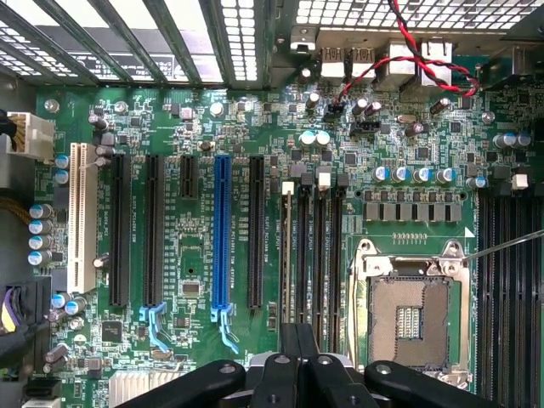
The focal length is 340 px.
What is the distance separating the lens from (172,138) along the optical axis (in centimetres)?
20.6

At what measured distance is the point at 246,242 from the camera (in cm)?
20.7

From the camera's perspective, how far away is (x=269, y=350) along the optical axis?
206mm

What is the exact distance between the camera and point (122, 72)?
0.621 feet

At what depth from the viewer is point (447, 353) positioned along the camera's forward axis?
0.207m

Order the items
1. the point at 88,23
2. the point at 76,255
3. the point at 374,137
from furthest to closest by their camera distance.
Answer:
the point at 374,137, the point at 76,255, the point at 88,23

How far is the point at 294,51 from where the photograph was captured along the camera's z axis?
7.20 inches

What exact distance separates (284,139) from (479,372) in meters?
0.191

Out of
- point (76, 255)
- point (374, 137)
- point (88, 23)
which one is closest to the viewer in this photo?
point (88, 23)

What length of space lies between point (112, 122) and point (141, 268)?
3.59 inches

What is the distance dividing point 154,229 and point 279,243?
75 mm

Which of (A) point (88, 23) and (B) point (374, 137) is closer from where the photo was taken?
(A) point (88, 23)

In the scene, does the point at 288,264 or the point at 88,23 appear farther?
the point at 288,264

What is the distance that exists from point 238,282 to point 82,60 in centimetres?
15.1

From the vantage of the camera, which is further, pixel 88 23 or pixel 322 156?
pixel 322 156

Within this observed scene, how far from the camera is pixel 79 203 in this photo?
0.191 meters

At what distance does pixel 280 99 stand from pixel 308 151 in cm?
3.8

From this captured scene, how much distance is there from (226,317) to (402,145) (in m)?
0.150

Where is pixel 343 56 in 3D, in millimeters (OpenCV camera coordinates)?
(42, -88, 194)

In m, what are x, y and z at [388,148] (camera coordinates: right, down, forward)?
(0.074, -0.037, 0.210)

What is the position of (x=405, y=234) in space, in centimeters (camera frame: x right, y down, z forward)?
(8.4, 1.7, 20.9)

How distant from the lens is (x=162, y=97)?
20.7 cm

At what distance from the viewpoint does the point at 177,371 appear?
8.03 inches
